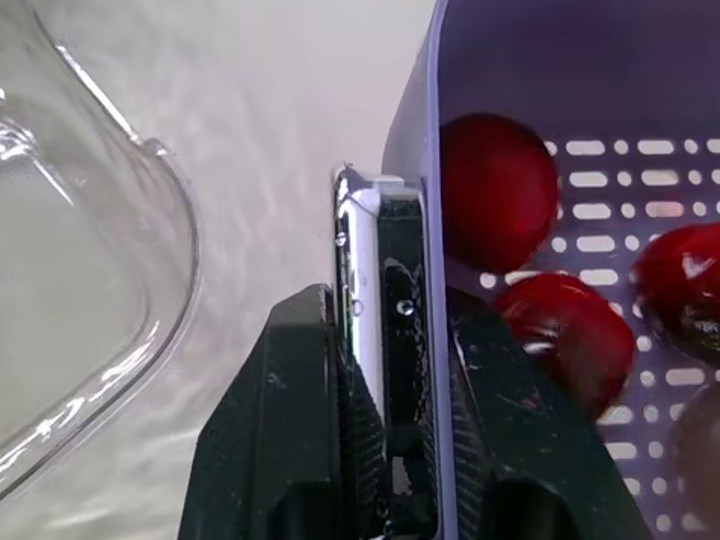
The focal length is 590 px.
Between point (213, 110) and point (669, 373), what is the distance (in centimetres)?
17.2

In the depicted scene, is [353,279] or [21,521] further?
[21,521]

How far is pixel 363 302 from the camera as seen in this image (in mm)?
72

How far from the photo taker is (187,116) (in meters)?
0.22

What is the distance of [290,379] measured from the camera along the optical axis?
6.7cm

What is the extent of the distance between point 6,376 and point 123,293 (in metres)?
0.04

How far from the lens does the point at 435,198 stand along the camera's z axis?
7.1cm

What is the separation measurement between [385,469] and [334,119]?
183 mm

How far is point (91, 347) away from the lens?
0.635 feet

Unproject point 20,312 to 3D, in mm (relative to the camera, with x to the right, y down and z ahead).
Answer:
(-114, 15, 191)

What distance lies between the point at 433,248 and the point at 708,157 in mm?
105

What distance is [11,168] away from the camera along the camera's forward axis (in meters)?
0.20

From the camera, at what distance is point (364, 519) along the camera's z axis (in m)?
0.07

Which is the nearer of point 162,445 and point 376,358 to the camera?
point 376,358

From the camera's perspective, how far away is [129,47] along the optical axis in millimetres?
219

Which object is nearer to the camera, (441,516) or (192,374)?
(441,516)

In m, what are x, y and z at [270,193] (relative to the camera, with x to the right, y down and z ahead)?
(-0.033, -0.028, 0.218)
